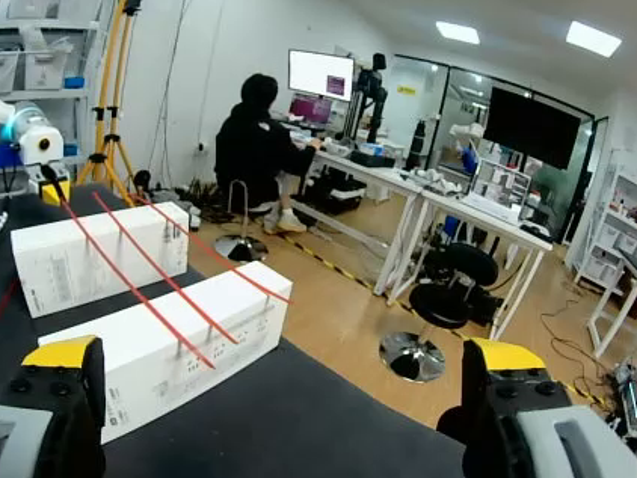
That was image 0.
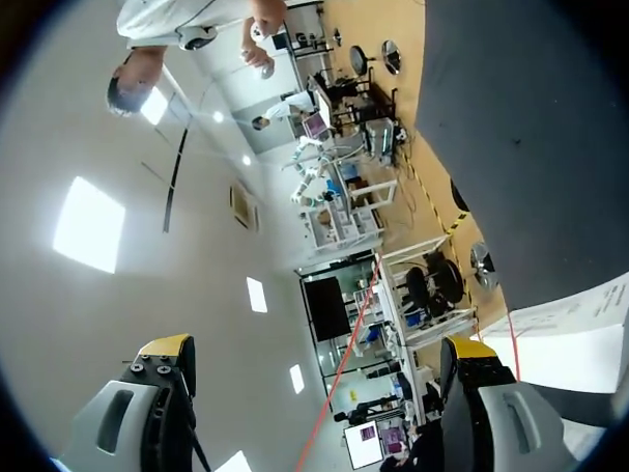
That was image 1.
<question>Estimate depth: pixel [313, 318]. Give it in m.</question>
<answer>2.02</answer>
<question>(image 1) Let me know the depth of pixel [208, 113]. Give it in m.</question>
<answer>3.22</answer>
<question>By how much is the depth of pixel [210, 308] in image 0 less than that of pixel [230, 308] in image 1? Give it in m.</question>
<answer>2.37</answer>
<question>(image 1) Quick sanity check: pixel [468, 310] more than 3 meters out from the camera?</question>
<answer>no</answer>
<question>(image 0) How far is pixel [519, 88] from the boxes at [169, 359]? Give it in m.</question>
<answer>6.20</answer>
